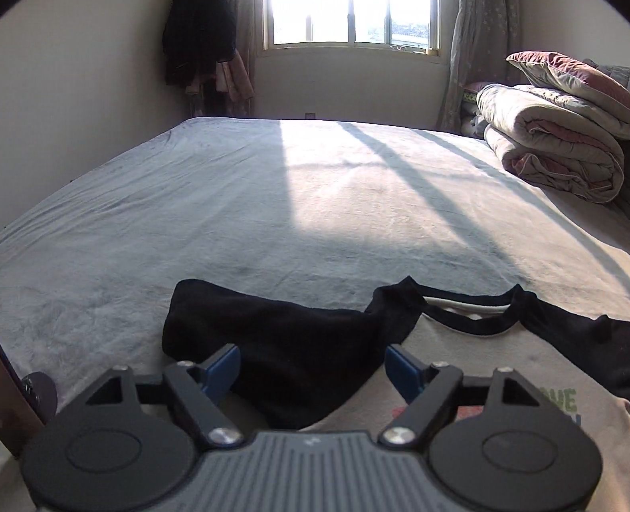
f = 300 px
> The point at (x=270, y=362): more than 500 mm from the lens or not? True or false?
false
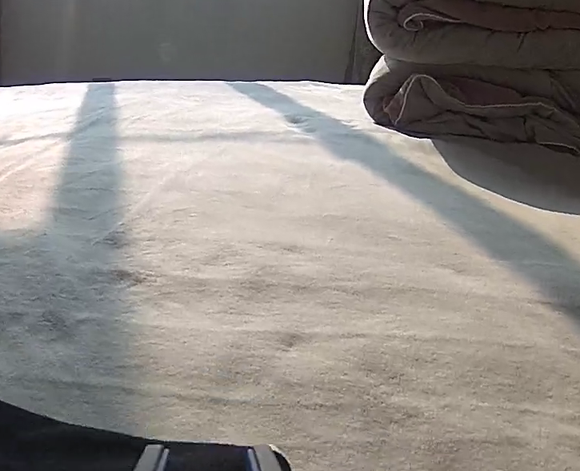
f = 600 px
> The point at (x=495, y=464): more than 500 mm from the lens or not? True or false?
false
